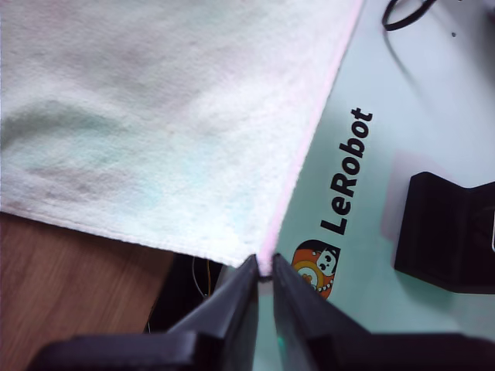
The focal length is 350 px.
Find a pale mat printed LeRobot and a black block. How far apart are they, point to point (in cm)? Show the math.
Pale mat printed LeRobot: pixel (348, 171), depth ≈ 29.4 cm
Black block: pixel (448, 233), depth ≈ 28.4 cm
Offset across the image ≈ 9.3 cm
Depth offset = 29.4 − 28.4 = 1.0 cm
Straight-line distance = √(offset across the image² + depth offset²) = √(9.3² + 1.0²) = 9.4 cm
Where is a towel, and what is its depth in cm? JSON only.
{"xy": [155, 124], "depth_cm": 21.6}
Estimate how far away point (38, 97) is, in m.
0.21
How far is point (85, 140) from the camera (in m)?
0.21
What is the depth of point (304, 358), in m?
0.08
